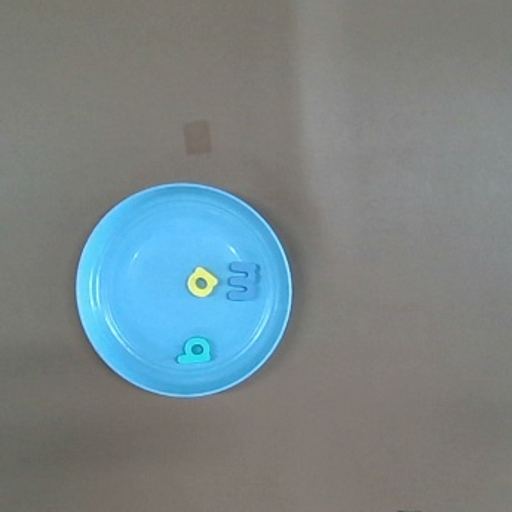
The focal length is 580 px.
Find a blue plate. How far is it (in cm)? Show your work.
Position in the image: (181, 282)
Endpoints: (107, 214), (260, 366)
Size in pixels = √((260 - 107)² + (366 - 214)²) = 216 px
Real size ≈ 19.8 cm
Depth = focal length · real size / size in pixels = 580 · 19.8 / 216 = 53.2 cm
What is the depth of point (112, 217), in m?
0.52
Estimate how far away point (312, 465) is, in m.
0.58
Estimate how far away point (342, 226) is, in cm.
55.1
